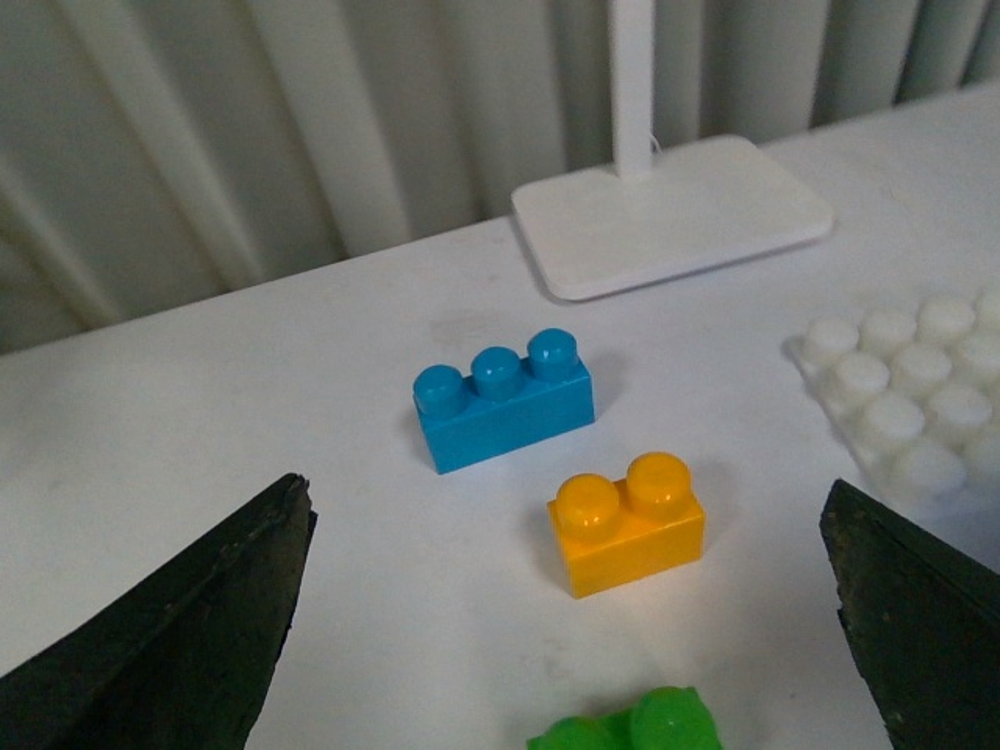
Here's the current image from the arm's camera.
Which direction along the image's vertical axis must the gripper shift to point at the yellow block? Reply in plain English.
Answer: In the picture, down.
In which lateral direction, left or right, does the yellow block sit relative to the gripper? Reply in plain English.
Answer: That's right.
